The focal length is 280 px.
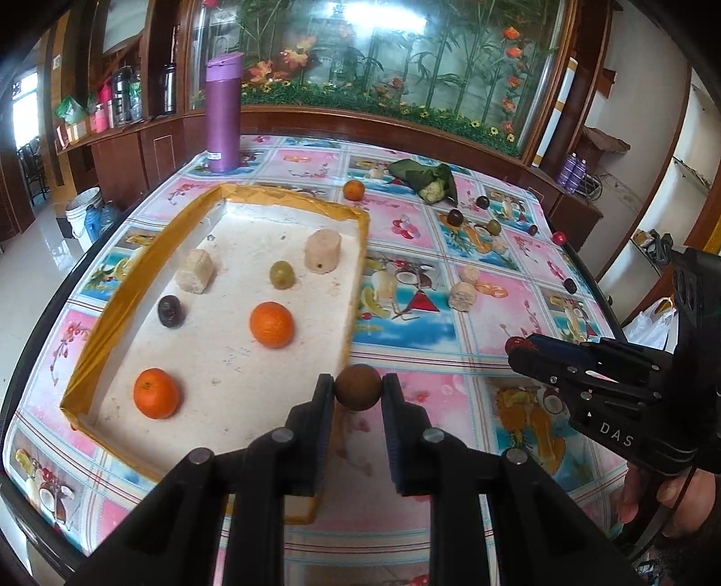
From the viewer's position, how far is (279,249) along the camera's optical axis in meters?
0.28

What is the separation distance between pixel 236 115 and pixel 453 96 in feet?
3.84

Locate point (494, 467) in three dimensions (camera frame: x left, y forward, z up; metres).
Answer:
(-0.039, 0.063, -0.045)

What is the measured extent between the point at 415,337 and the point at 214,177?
416 mm

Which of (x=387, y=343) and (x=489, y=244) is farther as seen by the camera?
(x=489, y=244)

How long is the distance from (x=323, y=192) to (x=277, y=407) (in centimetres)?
32.5

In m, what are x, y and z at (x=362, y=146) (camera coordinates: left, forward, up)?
(-0.014, 0.518, 0.352)

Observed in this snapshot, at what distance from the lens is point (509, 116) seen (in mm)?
1005

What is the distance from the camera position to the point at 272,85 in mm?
922

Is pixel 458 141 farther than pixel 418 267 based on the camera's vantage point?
Yes

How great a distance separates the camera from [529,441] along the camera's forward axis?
18.7 centimetres

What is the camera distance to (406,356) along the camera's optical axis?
0.23 m

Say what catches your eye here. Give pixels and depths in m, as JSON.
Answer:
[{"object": "green grape", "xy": [282, 274], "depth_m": 0.239}, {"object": "dark plum", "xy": [170, 311], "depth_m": 0.189}, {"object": "round brown fruit", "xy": [357, 388], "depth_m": 0.114}, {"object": "yellow-rimmed white tray", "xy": [356, 289], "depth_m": 0.221}]

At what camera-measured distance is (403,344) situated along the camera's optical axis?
23.6cm

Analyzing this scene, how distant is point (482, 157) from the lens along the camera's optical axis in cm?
112.6

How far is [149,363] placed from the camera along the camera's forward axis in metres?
0.17

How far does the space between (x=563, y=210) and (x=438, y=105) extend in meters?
0.86
